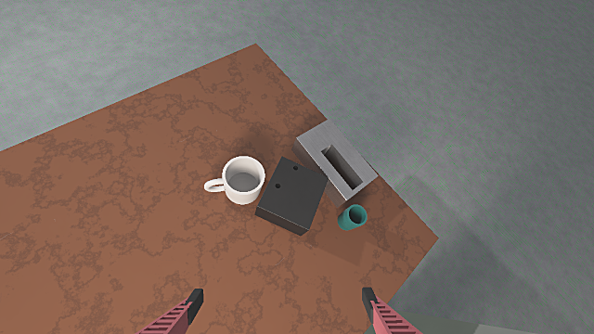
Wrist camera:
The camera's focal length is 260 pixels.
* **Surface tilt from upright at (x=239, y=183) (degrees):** 90°
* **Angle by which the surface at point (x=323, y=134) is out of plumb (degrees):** 90°
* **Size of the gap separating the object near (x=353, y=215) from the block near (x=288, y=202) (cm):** 5.5 cm
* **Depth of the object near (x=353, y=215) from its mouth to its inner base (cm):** 5.3 cm
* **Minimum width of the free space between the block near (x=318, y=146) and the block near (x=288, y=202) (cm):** 0.6 cm
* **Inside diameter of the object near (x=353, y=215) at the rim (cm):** 3.3 cm
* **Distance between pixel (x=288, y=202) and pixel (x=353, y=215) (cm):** 15.2 cm
